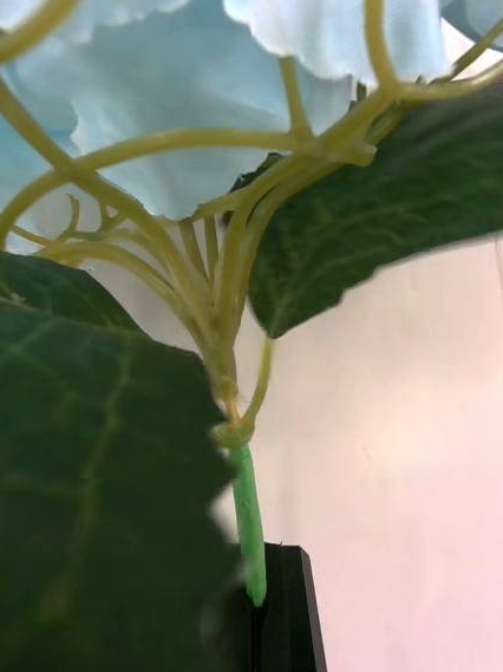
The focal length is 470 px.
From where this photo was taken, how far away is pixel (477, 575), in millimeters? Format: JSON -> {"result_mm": 137}
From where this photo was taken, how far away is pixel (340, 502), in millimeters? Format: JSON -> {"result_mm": 134}
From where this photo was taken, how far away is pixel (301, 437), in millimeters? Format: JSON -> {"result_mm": 133}
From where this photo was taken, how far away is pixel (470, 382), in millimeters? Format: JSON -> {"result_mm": 137}
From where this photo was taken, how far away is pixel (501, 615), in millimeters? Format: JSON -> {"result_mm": 138}
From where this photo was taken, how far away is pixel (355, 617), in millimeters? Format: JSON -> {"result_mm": 135}
